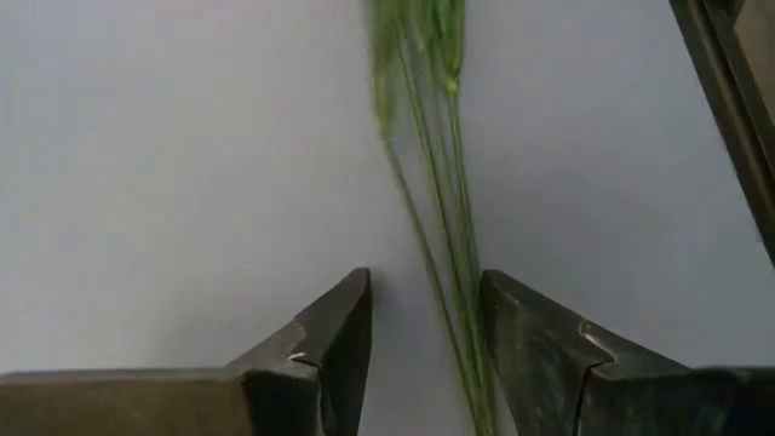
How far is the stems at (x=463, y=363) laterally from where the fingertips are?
Close to 0.011 m right.
